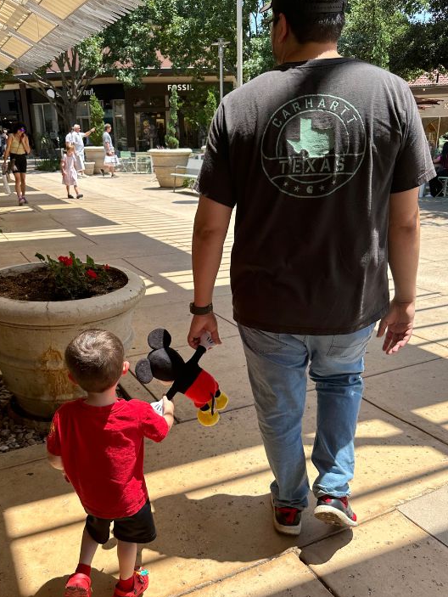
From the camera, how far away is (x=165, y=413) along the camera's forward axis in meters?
2.07

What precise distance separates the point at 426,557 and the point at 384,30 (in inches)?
948

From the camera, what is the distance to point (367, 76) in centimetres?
187

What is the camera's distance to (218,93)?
1386 inches

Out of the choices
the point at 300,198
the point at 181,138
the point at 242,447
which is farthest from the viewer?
the point at 181,138

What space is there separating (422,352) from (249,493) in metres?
2.25

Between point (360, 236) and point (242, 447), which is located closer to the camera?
point (360, 236)

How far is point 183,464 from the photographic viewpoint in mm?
2907

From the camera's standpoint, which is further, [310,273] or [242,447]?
[242,447]

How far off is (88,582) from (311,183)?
160cm

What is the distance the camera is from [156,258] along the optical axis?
25.0ft

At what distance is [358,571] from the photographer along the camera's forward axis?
2157mm

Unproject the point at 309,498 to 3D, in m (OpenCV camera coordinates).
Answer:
(0.40, 0.94, 2.63)

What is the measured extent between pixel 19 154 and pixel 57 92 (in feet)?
66.7

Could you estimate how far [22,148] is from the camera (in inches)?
488

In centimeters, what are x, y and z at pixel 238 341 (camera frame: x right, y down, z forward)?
(12, 36, 465)

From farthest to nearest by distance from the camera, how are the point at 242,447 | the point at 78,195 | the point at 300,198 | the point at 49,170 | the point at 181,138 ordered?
the point at 181,138 → the point at 49,170 → the point at 78,195 → the point at 242,447 → the point at 300,198

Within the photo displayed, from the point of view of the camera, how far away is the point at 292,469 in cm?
225

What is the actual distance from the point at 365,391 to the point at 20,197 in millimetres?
11430

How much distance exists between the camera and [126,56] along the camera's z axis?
92.6ft

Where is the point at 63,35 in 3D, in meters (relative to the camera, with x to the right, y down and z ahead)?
(-3.90, -6.38, 13.67)

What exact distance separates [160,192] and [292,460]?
1466 cm

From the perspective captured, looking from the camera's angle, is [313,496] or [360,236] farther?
[313,496]
